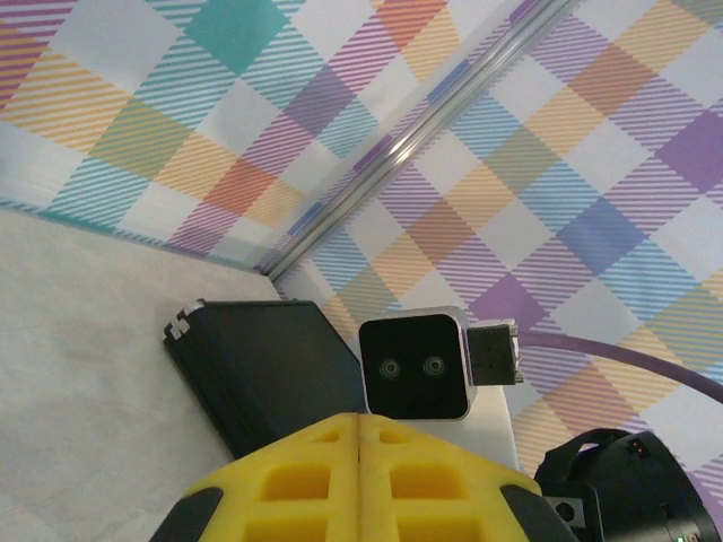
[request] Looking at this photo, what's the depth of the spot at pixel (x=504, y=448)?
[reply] I'd say 0.166 m.
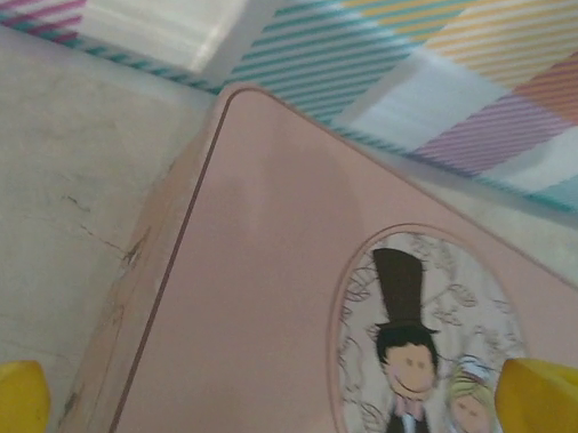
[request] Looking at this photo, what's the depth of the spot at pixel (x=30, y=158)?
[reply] I'd say 0.195 m.
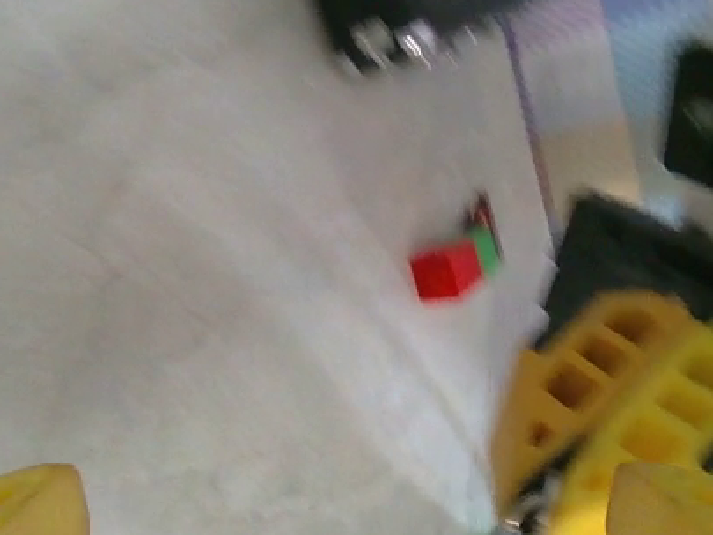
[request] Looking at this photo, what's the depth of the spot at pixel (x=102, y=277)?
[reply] I'd say 0.284 m.
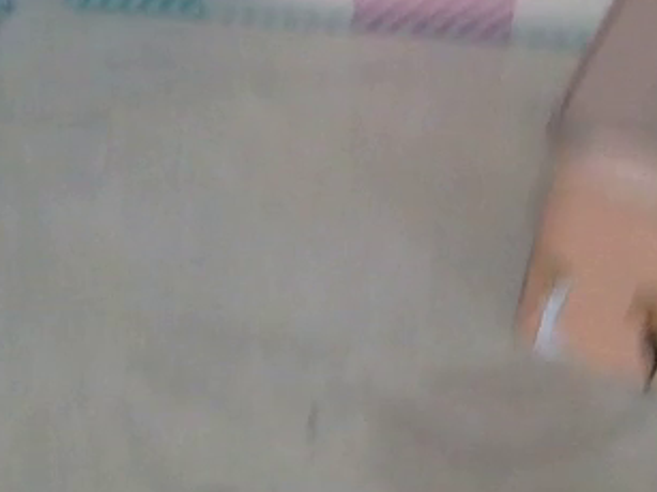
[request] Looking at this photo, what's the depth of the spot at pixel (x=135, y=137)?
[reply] I'd say 0.382 m.
